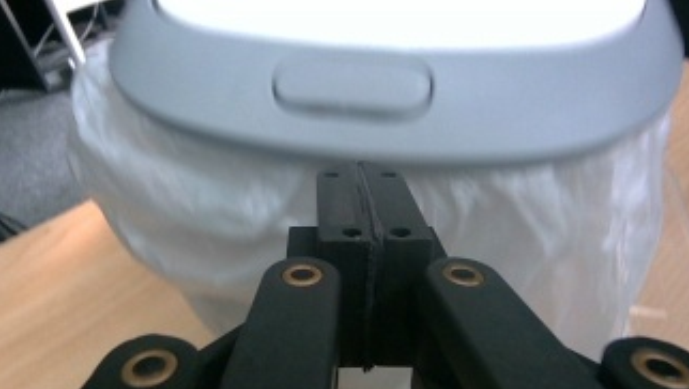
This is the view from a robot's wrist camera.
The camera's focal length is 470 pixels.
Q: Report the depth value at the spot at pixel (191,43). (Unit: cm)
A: approximately 13.8 centimetres
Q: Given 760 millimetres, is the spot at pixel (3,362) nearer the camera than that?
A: yes
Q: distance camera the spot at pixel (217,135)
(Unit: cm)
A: approximately 12.2 centimetres
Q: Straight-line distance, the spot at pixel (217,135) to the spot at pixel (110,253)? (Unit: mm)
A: approximately 320 millimetres
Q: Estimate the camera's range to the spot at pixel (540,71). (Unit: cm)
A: approximately 12.4 centimetres
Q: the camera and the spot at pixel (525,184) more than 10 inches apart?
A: no
